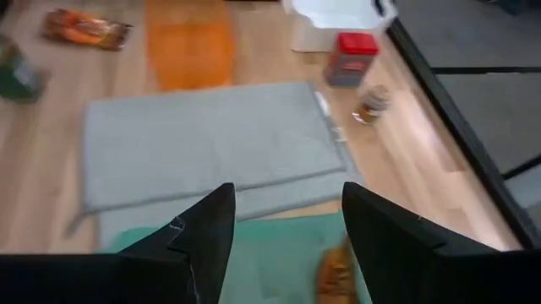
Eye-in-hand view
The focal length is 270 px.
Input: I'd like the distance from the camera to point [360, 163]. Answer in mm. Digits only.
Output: 411
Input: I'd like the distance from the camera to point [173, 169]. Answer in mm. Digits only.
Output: 363
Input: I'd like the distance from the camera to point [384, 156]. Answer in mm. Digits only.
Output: 424
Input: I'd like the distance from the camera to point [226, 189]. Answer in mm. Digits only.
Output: 98
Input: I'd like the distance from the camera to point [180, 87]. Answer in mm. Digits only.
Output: 437
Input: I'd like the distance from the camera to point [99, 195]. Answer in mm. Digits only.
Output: 332
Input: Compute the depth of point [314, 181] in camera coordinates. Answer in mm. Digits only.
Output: 382
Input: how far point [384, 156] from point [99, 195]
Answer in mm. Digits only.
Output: 397
